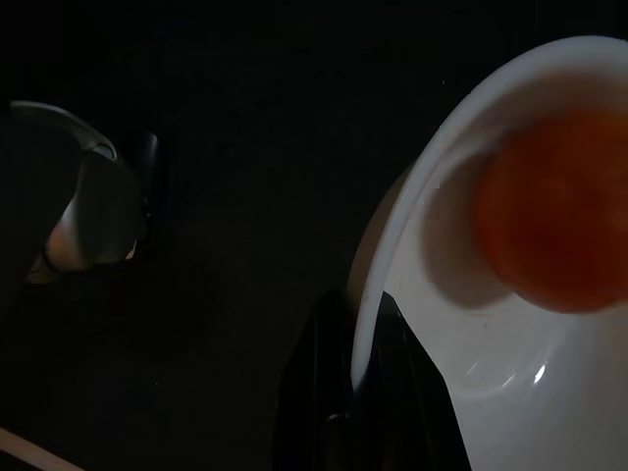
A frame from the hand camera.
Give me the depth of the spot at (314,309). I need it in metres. Depth: 0.077 m.
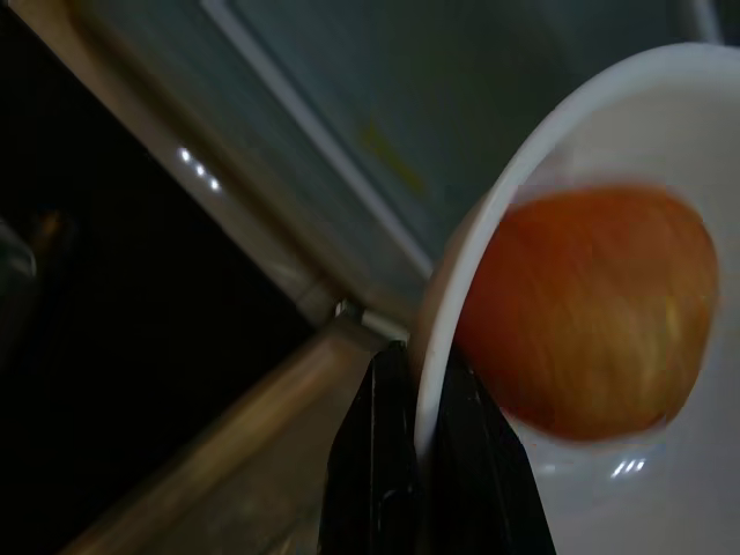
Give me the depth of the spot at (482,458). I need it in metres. Depth: 0.070 m.
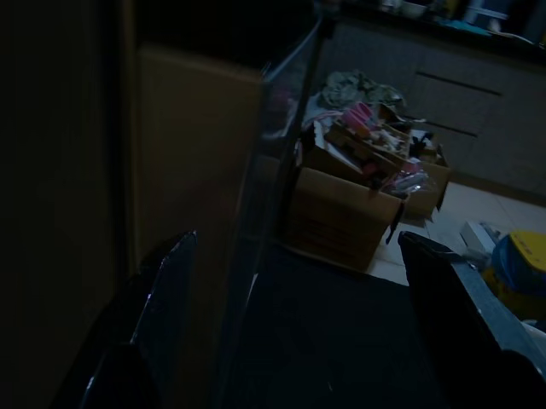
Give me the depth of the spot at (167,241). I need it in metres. Depth: 0.098 m.
